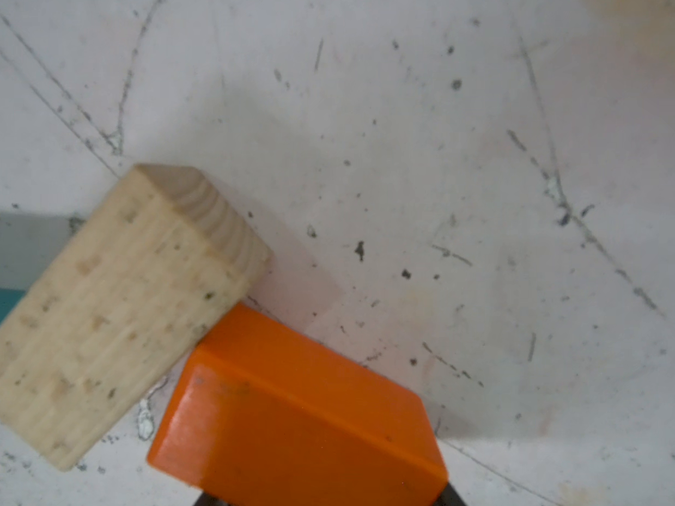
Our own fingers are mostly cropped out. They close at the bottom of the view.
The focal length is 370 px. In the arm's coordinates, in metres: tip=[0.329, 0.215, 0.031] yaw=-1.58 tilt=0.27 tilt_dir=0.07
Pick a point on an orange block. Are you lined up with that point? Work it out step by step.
Orange block: at (297, 428)
Going straight down, the gripper lands at: (325, 489)
Error right in the picture ~ -0.005 m
Error up in the picture ~ 0.025 m
Picture right, in the arm's axes = (cos(yaw), sin(yaw)) = (cos(-1.58), sin(-1.58)) = (-0.009, -1.000)
Picture up, in the arm's axes = (-sin(yaw), cos(yaw)) = (1.000, -0.009)
Move = error right * picture right + error up * picture up = -0.005 * (-0.009, -1.000) + 0.025 * (1.000, -0.009) = (0.025, 0.005) m
New position = tip + move = (0.329, 0.215) + (0.025, 0.005) = (0.354, 0.220) m
Length of the move = sqrt(0.025**2 + 0.005**2) = 0.025 m
Lined up (within 0.02 m)? 0.025 >= 0.02, so no
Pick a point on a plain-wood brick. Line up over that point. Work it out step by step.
Plain-wood brick: at (110, 320)
Going straight down, the gripper lands at: (325, 489)
Error right in the picture ~ -0.041 m
Error up in the picture ~ 0.047 m
Picture right, in the arm's axes = (cos(yaw), sin(yaw)) = (cos(-1.58), sin(-1.58)) = (-0.009, -1.000)
Picture up, in the arm's axes = (-sin(yaw), cos(yaw)) = (1.000, -0.009)
Move = error right * picture right + error up * picture up = -0.041 * (-0.009, -1.000) + 0.047 * (1.000, -0.009) = (0.047, 0.041) m
New position = tip + move = (0.329, 0.215) + (0.047, 0.041) = (0.376, 0.256) m
Length of the move = sqrt(0.047**2 + 0.041**2) = 0.062 m
Lined up already (within 0.02 m)? 0.062 >= 0.02, so no
